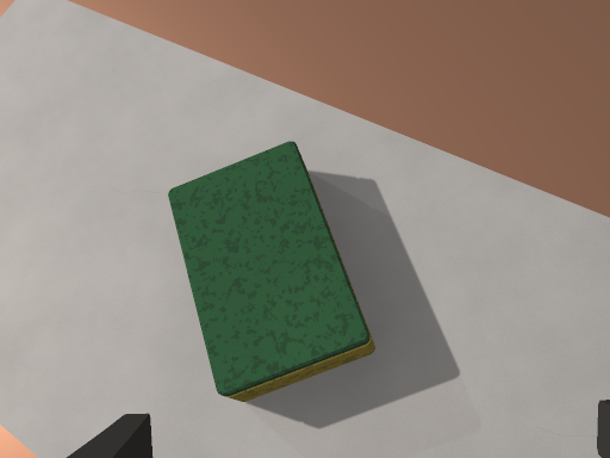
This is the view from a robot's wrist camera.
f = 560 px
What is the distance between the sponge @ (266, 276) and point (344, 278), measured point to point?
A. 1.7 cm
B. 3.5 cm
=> B
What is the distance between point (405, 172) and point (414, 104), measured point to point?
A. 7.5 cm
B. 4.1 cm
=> B
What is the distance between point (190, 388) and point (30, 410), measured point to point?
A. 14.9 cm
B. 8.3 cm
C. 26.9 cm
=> B
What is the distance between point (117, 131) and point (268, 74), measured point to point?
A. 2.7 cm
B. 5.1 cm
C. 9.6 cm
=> C
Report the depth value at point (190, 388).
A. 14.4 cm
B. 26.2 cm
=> B
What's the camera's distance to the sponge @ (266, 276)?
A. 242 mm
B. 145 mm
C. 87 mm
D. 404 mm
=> A
